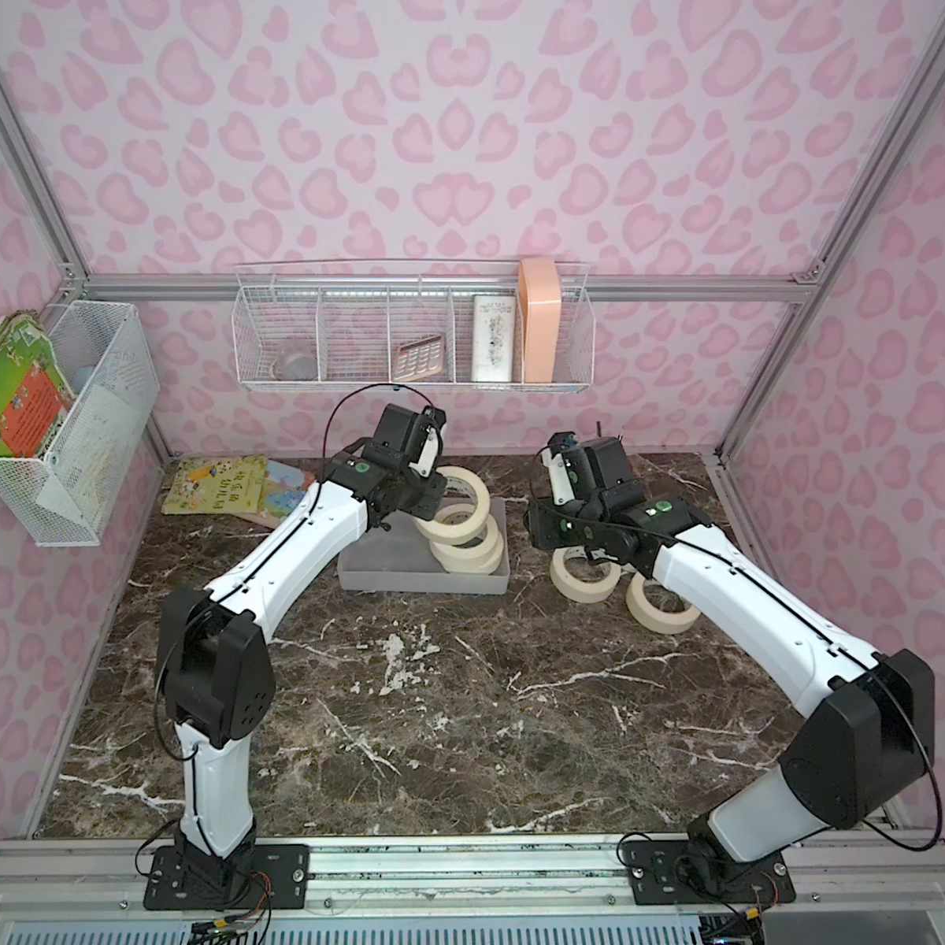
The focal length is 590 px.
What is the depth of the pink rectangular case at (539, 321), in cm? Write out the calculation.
Real size ≈ 18.1 cm
Opposite edges: (539, 259), (539, 383)
Size in pixels = 383 - 259 = 124 px
Distance from the camera = focal length * real size / size in pixels = 590 * 18.1 / 124 = 86.1 cm
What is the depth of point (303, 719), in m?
0.89
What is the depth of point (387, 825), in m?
0.79
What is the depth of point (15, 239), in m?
0.83
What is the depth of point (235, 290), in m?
0.93
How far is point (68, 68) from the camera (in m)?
0.76
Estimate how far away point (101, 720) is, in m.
0.89
